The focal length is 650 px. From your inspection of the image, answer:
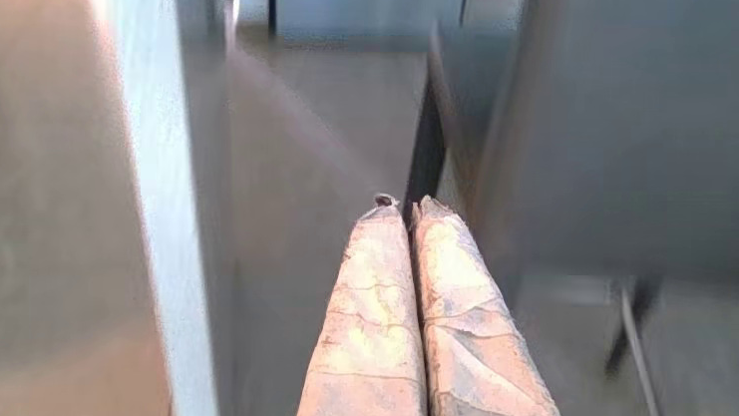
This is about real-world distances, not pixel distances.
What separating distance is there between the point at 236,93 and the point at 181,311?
1.39 m

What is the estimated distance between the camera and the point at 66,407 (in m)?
0.95

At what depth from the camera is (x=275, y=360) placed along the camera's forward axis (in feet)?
3.50

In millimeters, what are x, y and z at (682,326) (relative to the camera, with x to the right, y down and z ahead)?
(598, 228, 1224)

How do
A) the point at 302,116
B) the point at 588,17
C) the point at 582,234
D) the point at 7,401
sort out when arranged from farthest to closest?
the point at 302,116, the point at 7,401, the point at 582,234, the point at 588,17

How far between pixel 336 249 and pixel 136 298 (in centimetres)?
40.1

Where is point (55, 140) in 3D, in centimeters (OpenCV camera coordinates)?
(-76.8, -16.4, 157.5)

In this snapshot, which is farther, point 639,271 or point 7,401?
point 7,401

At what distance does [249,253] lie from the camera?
1.29 m

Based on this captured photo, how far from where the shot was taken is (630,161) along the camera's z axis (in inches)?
15.98

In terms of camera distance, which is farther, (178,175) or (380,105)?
(380,105)

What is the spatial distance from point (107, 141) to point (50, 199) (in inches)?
10.13

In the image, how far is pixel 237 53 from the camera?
204.9 centimetres

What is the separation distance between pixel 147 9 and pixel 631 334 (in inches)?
35.92

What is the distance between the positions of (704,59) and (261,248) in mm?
1037

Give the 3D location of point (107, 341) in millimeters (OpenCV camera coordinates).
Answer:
(-444, 228, 1067)

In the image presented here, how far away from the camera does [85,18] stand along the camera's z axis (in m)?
2.21

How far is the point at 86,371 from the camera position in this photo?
1.01m

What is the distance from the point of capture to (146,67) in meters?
0.40

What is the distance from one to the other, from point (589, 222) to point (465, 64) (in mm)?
288

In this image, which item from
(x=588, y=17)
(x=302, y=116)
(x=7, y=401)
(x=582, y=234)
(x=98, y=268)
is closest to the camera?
(x=588, y=17)

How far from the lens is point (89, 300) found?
114.2cm

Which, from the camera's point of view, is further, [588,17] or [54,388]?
[54,388]
